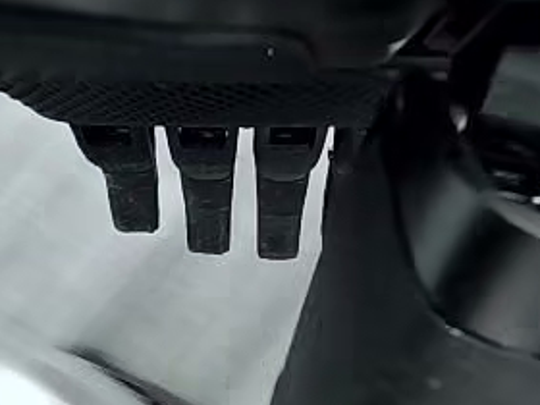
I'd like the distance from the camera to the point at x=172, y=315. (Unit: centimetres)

Approximately 55.2 centimetres

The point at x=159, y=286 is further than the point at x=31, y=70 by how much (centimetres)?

Approximately 48.7 centimetres

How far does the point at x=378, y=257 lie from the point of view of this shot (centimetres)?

Approximately 6.4 centimetres

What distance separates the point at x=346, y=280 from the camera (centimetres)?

Approximately 6.9 centimetres

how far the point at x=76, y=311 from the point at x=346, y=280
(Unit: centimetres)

Approximately 50.8 centimetres

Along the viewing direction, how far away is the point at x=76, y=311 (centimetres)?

Approximately 53.2 centimetres

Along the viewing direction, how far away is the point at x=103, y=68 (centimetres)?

Approximately 6.3 centimetres

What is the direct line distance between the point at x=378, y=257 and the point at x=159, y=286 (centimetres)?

Approximately 50.8 centimetres

